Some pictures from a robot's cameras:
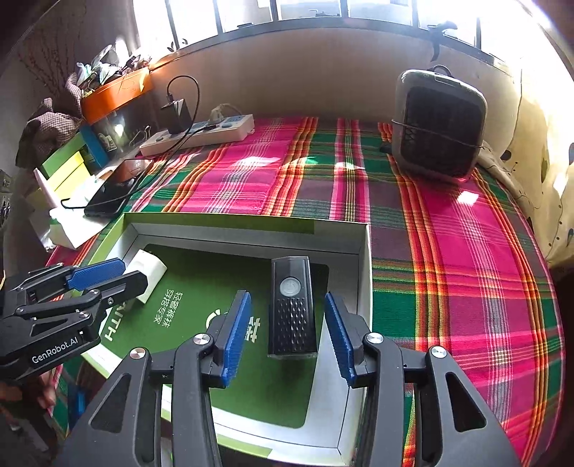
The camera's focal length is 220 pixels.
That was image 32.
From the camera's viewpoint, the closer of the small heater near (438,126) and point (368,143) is the small heater near (438,126).
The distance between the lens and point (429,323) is 12.4 cm.
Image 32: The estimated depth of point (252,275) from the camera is 16.7 cm.
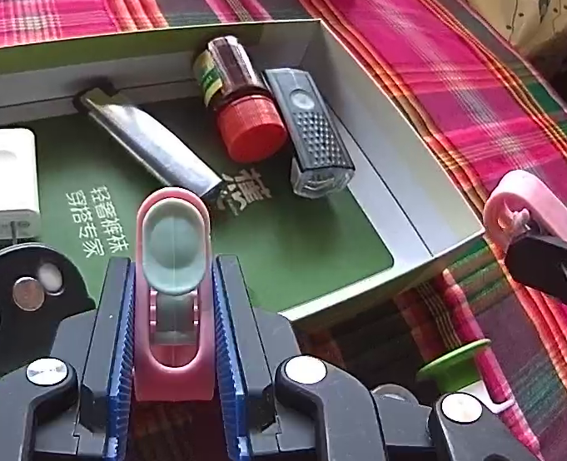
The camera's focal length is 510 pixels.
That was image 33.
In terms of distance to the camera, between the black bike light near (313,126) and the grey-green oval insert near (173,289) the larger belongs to the black bike light.
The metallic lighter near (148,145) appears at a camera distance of 20.7 cm.
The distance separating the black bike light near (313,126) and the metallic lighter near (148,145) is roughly 7.5 cm.
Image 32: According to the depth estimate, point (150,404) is 4.9 cm from the camera.
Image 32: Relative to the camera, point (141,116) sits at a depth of 44.8 cm.
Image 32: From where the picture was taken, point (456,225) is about 17.7 cm away.
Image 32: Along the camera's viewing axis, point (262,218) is 15.9 cm out.
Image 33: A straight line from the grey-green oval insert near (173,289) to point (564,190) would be 30.9 cm long.
